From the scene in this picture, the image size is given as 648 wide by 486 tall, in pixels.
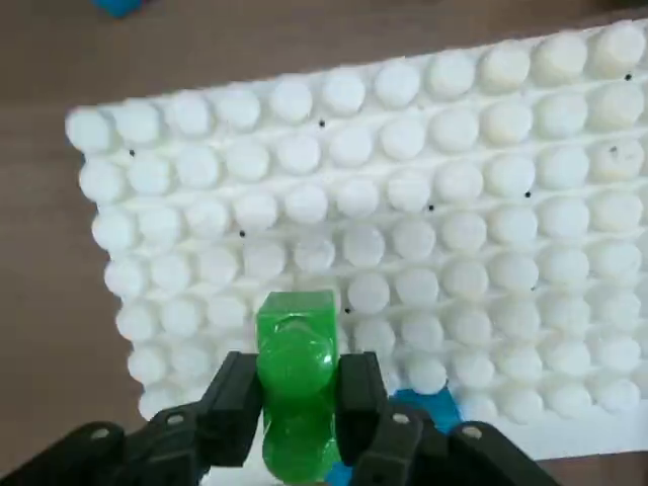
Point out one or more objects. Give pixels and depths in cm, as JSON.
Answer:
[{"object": "green block", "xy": [297, 391], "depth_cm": 12.2}]

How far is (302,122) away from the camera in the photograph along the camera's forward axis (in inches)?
9.39

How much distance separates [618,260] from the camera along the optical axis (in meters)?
0.242

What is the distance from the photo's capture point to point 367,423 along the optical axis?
0.108 m

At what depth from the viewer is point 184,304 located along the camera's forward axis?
259mm

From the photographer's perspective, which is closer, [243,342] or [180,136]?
[180,136]

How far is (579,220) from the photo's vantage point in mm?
238

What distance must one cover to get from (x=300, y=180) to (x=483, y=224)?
0.117 m

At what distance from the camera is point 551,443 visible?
0.961ft

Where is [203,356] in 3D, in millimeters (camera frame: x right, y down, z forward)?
(-85, 75, 268)

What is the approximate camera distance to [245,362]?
134 mm

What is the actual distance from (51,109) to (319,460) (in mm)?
292

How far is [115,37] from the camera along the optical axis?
262mm

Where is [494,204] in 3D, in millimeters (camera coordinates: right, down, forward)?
(104, -27, 243)

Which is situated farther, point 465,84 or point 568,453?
point 568,453

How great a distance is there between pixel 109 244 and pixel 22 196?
0.312 feet

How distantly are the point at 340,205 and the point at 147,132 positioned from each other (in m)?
0.127

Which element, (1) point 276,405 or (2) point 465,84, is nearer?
(1) point 276,405
